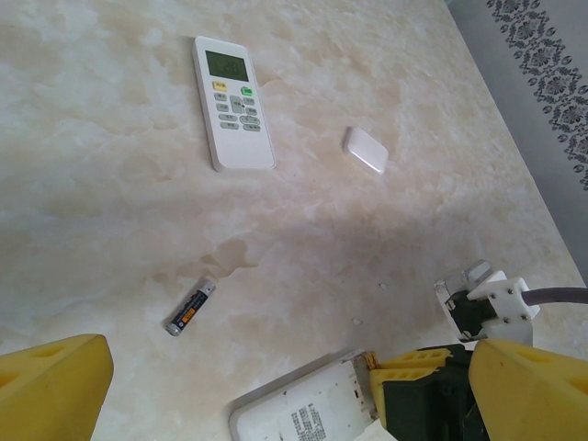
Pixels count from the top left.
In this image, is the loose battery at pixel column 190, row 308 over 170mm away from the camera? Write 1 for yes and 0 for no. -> 1
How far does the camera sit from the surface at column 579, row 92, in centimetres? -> 60.6cm.
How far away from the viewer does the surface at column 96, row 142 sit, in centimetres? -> 25.6cm.
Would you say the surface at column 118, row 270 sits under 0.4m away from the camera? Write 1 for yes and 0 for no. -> 1
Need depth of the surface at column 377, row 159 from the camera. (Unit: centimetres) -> 39.8cm.
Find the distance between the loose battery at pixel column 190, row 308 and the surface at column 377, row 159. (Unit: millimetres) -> 259mm.
